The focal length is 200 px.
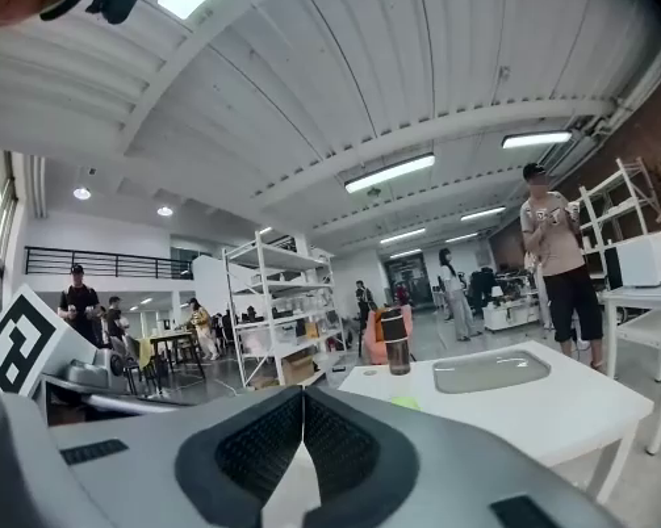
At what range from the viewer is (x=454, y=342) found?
10.065 ft

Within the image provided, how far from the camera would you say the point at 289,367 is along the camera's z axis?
2.07 meters

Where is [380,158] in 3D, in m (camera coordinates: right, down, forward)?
(0.731, -1.518, 2.720)

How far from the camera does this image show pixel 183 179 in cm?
195.3

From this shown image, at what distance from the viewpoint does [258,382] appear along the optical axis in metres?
1.94

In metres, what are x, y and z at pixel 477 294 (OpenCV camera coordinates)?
(3.626, 0.665, 4.339)

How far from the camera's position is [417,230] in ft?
16.50

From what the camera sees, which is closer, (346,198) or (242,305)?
(346,198)

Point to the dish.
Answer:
(488, 371)

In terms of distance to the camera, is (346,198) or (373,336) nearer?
(373,336)

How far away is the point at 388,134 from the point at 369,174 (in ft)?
1.74

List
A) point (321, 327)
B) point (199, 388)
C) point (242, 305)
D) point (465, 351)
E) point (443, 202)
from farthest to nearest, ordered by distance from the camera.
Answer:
point (242, 305), point (443, 202), point (321, 327), point (465, 351), point (199, 388)

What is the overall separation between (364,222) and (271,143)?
124.35 inches

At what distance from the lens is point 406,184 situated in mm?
3526

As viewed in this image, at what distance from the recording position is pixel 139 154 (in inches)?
53.39

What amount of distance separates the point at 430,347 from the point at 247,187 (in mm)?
3887

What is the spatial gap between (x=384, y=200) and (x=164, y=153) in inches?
146.63

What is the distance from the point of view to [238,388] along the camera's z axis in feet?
6.30
